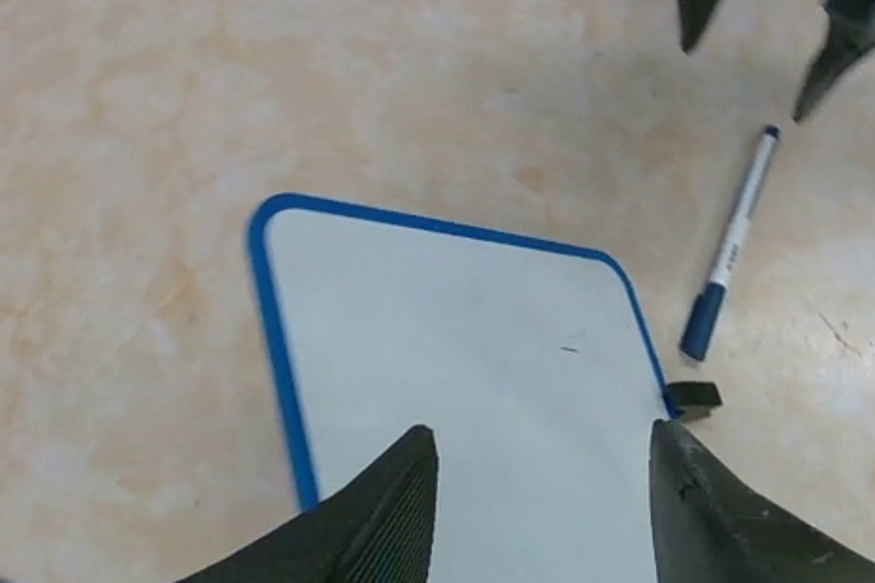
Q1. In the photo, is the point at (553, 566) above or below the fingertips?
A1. below

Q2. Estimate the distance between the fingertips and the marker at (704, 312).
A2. 29.1 cm

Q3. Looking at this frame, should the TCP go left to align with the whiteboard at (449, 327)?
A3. yes

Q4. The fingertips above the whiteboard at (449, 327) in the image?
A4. no

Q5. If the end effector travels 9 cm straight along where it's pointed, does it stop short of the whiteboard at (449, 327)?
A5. yes

